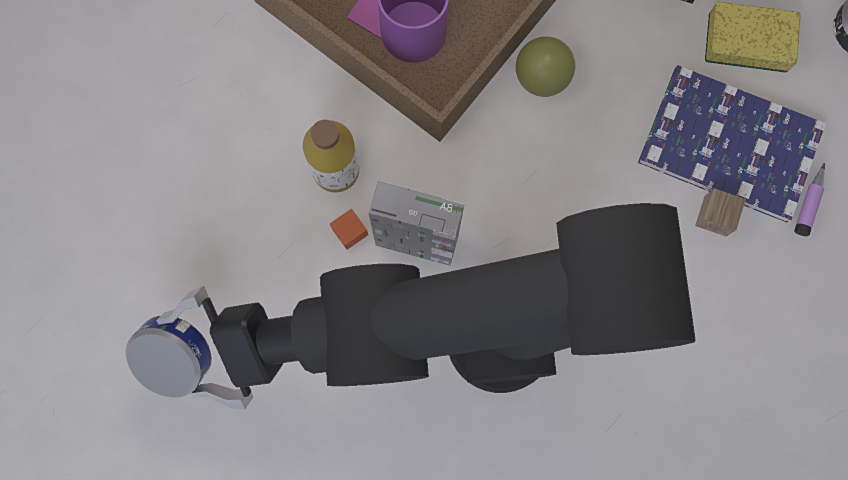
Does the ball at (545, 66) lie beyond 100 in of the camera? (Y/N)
N
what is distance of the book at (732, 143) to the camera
That's 47.6 in.
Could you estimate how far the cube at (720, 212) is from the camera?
Somewhere near 45.9 in.
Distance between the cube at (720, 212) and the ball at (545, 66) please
Best guess: 10.6 in.
